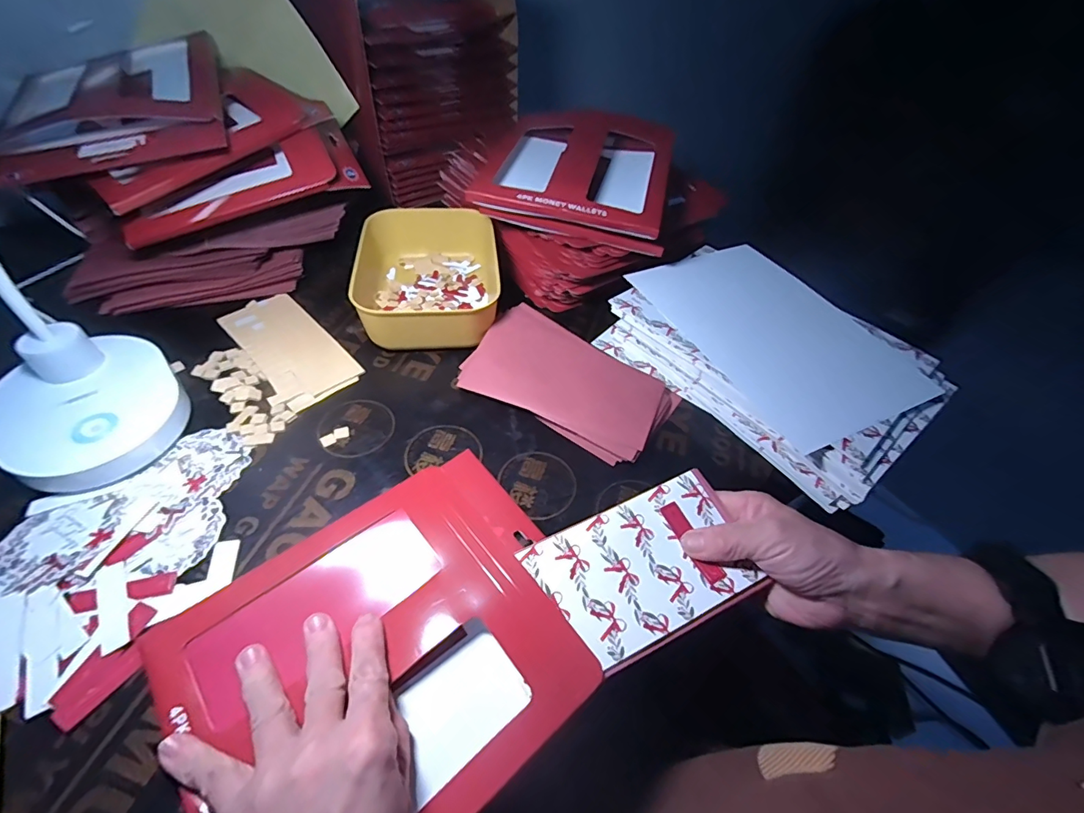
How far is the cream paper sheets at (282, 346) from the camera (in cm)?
46.0
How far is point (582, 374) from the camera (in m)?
0.425
